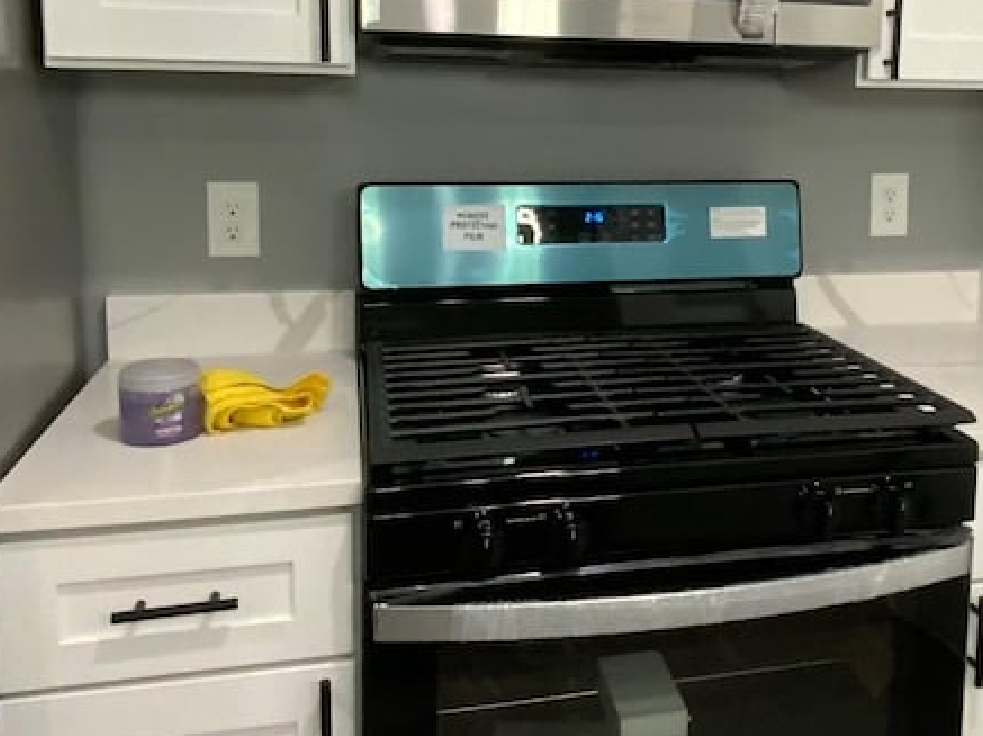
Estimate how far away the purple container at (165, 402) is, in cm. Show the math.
Edge pixels: (160, 358), (160, 447)
Real size ≈ 11.3 cm
Size in pixels = 447 − 358 = 89 px
Focal length ≈ 1070 px
Depth = focal length × real size ÷ size in pixels = 1070 × 11.3 ÷ 89 = 135.9 cm
